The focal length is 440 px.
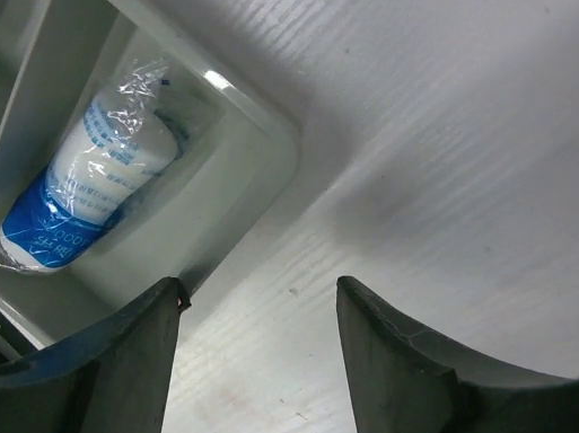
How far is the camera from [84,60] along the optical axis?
15.5cm

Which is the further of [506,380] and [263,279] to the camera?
[263,279]

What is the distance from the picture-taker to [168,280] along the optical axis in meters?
0.13

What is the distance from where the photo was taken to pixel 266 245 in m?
0.17

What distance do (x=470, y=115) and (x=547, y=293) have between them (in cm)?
6.6

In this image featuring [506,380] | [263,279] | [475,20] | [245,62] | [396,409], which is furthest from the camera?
[263,279]

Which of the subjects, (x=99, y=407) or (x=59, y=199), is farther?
(x=59, y=199)

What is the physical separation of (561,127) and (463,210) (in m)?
0.04

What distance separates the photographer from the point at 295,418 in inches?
7.93

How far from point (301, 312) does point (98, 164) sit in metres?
0.10

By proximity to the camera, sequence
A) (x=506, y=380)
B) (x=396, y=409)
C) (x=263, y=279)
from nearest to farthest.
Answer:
(x=506, y=380) < (x=396, y=409) < (x=263, y=279)

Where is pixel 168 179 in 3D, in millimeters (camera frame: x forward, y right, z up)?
(174, -48, 15)

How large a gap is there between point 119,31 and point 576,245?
170 millimetres

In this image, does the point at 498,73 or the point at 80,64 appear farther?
the point at 80,64

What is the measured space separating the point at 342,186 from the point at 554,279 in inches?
3.00

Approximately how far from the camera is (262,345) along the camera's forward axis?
19.1 cm

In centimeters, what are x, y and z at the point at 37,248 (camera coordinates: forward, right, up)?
(16.2, -9.6, -1.2)

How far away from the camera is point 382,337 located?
0.311ft

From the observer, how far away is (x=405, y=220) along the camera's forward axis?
15.5 cm

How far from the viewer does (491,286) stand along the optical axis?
15.6cm

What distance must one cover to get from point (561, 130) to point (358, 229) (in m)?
0.07

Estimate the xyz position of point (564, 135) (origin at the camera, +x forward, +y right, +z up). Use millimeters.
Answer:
(134, 80, 24)

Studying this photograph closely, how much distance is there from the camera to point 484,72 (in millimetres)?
133
